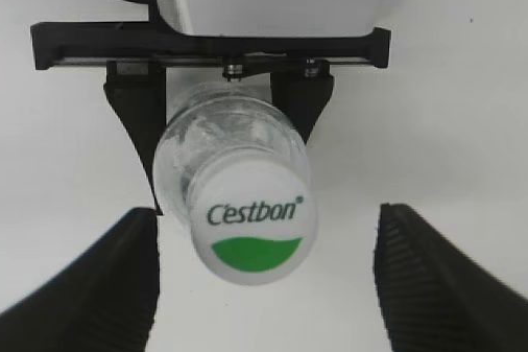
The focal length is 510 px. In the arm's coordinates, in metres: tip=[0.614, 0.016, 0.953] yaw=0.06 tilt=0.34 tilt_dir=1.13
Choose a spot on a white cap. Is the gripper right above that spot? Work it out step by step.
White cap: at (256, 225)
Going straight down, the gripper lands at: (261, 229)
Gap right in the picture ≈ -0.002 m
Gap up in the picture ≈ 0.001 m
Picture right, in the arm's axes = (cos(yaw), sin(yaw)) = (cos(0.06), sin(0.06)) = (0.998, 0.060)
Picture up, in the arm's axes = (-sin(yaw), cos(yaw)) = (-0.060, 0.998)
Move = gap right * picture right + gap up * picture up = -0.002 * (0.998, 0.060) + 0.001 * (-0.060, 0.998) = (-0.002, 0.001) m
Goal = tip + move = (0.614, 0.016) + (-0.002, 0.001) = (0.612, 0.017) m
Distance to move = sqrt((-0.002)^2 + 0.001^2) = 0.002 m
Lined up (within 0.02 m)? 0.002 < 0.02, so yes
